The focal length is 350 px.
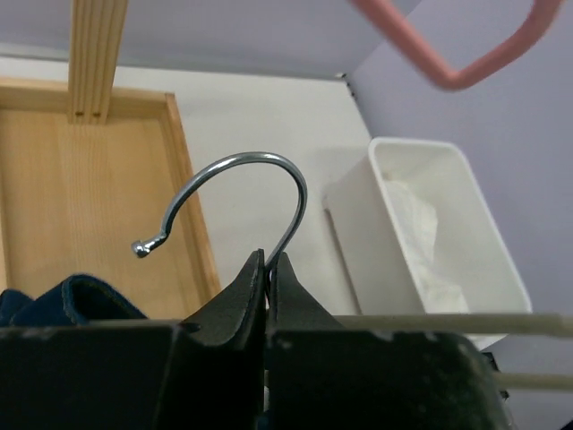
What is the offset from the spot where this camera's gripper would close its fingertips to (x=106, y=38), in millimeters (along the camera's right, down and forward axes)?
(-190, -215, 232)

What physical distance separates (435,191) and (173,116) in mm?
534

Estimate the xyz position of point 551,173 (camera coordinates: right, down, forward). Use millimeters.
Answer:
(476, -81, 619)

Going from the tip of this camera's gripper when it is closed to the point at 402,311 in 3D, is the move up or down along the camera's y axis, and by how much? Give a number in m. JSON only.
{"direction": "down", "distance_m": 0.120}

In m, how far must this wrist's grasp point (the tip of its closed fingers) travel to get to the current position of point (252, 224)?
0.440

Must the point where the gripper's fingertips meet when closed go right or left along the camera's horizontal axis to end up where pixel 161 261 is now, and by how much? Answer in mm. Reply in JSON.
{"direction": "left", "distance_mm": 164}

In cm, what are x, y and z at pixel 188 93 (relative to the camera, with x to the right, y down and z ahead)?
(-17.0, -22.1, 62.0)

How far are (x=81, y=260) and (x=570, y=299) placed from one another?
31.56 inches

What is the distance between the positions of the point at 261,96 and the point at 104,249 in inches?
16.94

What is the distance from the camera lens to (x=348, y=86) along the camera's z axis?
917 mm

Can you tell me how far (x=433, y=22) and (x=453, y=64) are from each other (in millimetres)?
101

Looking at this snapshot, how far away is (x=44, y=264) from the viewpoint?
1.352 ft

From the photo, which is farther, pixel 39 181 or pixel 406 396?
pixel 39 181

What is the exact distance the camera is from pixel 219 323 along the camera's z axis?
0.077 metres

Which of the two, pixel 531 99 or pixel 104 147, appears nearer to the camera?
pixel 104 147

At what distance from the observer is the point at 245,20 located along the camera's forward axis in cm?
61.7

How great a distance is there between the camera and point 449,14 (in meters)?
0.703

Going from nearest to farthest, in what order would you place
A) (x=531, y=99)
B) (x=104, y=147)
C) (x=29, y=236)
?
(x=29, y=236), (x=104, y=147), (x=531, y=99)

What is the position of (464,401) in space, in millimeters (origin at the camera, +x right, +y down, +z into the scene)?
(15, 16, 30)

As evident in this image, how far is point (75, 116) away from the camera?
1.576ft

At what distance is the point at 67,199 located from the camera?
452 mm

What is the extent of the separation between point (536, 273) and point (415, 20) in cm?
58.2

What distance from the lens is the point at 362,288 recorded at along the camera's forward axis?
60.4 cm

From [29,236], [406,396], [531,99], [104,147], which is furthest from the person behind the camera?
[531,99]

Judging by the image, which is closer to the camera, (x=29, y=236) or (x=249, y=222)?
(x=29, y=236)

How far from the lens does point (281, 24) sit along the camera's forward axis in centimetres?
66.0

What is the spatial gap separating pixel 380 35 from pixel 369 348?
2.968 feet
